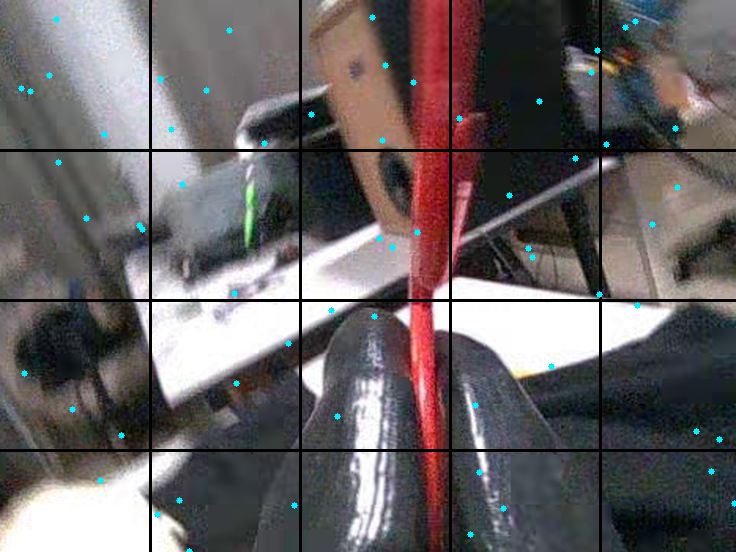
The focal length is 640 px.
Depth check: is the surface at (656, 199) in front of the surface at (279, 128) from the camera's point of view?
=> yes
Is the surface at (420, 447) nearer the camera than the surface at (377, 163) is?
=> yes
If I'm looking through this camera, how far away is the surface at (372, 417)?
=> Approximately 6.7 cm.
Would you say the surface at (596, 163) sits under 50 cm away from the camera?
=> no
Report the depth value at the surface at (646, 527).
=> The depth is 23.1 cm.
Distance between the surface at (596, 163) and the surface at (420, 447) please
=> Around 97.6 cm.
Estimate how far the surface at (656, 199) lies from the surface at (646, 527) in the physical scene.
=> Roughly 86.3 cm in a straight line.
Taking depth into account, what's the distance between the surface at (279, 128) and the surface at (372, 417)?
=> Estimated: 115.5 cm.
